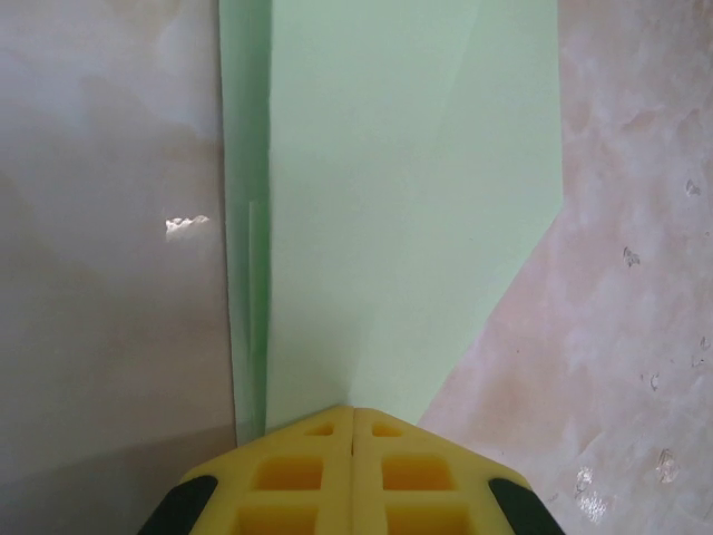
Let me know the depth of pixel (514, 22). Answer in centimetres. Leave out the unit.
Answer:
11.2
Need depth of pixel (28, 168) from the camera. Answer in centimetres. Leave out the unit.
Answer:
6.2
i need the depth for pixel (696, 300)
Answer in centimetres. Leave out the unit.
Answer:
18.6
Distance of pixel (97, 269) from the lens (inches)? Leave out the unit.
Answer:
2.7
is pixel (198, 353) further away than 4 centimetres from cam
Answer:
Yes.
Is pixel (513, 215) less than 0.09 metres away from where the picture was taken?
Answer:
No.
